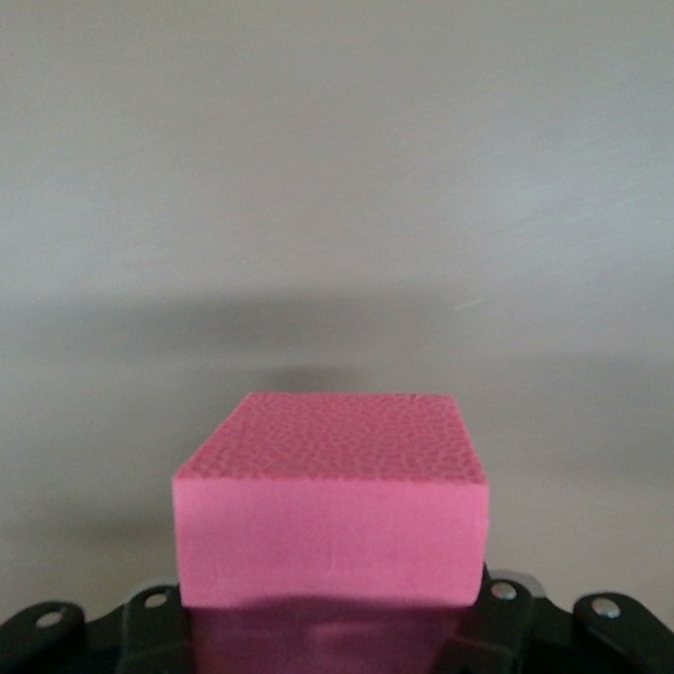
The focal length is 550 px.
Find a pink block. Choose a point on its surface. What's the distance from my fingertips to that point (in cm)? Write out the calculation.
Where the fingertips would meet: at (345, 537), depth ~ 16.4 cm
Pink block: at (316, 494), depth ~ 10.0 cm
Ahead = object depth - fingertip depth = 10.0 - 16.4 = -6.4 cm
Right of the fingertips ~ -0.1 cm
Down from the fingertips ~ -3.1 cm
Distance = sqrt(ahead**2 + right**2 + down**2) = sqrt((-6.4)**2 + (-0.1)**2 + (-3.1)**2) = 7.1 cm
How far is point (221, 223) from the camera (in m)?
0.28
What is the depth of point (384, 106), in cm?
26.9
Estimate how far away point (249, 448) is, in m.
0.12
